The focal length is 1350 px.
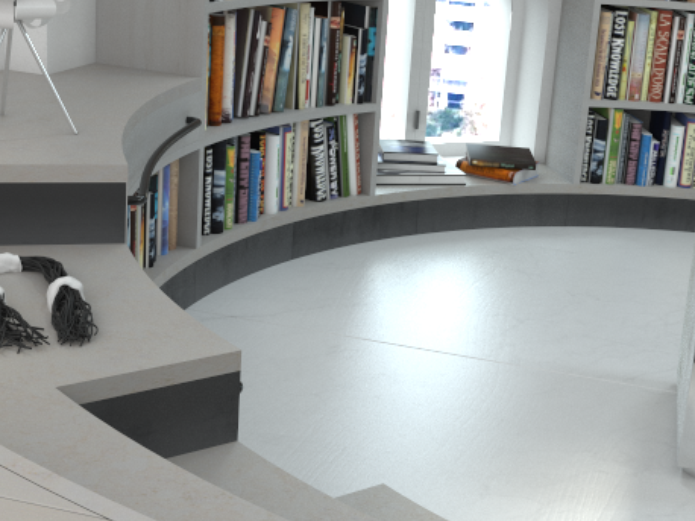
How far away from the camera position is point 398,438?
3.29 m

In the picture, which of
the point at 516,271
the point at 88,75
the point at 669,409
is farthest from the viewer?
the point at 516,271

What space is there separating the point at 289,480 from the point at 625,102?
326 cm

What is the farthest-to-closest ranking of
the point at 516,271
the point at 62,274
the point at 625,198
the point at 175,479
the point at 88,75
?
the point at 625,198
the point at 516,271
the point at 88,75
the point at 62,274
the point at 175,479

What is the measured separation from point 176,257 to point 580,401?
1.26 m

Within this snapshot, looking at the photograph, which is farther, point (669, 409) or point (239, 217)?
point (239, 217)

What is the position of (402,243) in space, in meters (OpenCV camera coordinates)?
(0.20, -0.06, 4.90)

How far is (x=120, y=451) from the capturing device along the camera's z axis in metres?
1.96

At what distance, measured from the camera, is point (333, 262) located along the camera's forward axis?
4.63 meters

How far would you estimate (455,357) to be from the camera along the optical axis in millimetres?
3836

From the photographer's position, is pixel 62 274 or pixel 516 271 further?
pixel 516 271

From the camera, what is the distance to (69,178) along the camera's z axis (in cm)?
285

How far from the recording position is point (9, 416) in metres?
2.05

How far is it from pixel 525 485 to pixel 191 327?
1012mm

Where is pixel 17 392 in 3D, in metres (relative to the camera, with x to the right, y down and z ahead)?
(-0.51, 0.21, 2.14)

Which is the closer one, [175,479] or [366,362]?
[175,479]

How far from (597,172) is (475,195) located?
0.52 metres

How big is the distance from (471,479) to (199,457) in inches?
37.1

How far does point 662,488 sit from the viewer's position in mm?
3107

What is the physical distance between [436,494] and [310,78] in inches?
76.6

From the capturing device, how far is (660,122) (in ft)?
17.4

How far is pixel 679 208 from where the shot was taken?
5.30 metres

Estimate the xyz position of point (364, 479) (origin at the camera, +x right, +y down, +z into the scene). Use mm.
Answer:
(41, 499, 3073)
